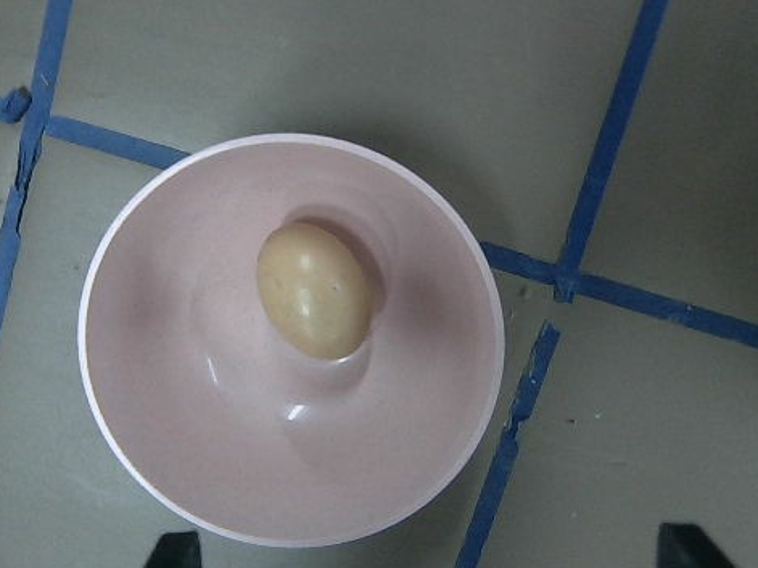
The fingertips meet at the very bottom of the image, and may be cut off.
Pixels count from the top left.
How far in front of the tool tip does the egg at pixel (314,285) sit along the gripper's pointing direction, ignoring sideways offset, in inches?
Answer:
5.0
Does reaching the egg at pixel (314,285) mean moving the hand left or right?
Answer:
left
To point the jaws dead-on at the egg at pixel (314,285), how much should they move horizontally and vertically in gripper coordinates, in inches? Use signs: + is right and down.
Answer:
[-1.3, -1.7]
